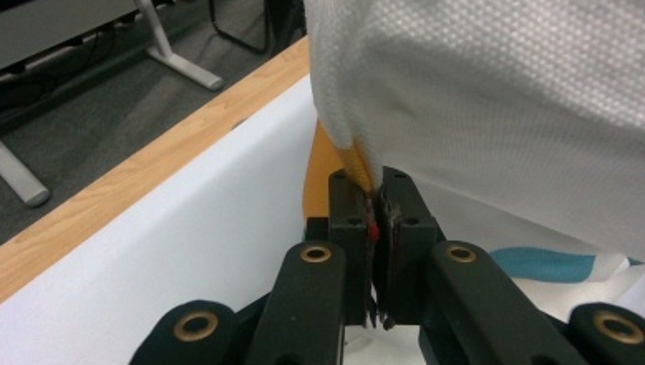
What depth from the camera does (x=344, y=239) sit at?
82 mm

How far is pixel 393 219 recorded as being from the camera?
8.2cm

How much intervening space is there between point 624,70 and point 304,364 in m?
0.082

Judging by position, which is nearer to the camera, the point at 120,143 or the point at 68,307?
the point at 68,307

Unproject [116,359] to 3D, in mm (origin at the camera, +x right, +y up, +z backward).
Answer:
(-139, -120, -245)

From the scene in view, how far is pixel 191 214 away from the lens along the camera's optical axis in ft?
1.049

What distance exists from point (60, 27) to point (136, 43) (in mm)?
423

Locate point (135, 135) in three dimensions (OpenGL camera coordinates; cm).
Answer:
(-70.1, 17.7, -136.6)

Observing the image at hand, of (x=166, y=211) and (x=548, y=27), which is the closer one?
(x=548, y=27)

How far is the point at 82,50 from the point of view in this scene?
5.848ft

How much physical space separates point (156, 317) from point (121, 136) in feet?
4.264

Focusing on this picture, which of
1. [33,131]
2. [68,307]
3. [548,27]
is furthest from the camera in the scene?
[33,131]

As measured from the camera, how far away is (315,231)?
9.3 centimetres

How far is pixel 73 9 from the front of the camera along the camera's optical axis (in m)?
1.414

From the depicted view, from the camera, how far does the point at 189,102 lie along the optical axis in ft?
4.842

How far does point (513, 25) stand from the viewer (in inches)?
2.75

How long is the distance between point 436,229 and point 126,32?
223.5 centimetres

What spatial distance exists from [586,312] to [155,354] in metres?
0.070

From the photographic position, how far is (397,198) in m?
0.092

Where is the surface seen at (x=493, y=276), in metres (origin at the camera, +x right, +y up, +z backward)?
(0.033, -0.018, -0.067)

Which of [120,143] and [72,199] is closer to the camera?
[72,199]

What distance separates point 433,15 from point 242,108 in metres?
0.395

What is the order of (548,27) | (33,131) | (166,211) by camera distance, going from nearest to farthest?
1. (548,27)
2. (166,211)
3. (33,131)
